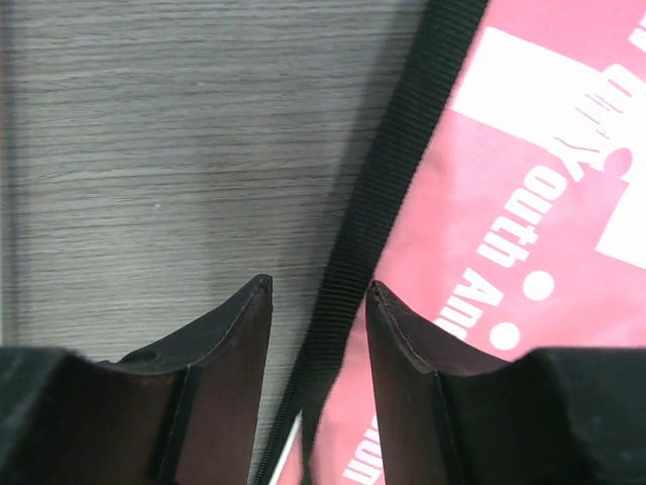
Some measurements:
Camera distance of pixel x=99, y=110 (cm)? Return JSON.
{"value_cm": 14.4}
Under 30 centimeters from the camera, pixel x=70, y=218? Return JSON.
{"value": true}
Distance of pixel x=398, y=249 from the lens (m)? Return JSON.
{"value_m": 0.149}
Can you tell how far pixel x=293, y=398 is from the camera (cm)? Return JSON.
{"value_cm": 17.0}
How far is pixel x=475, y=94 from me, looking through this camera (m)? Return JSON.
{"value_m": 0.132}
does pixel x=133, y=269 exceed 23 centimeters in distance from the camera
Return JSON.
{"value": false}
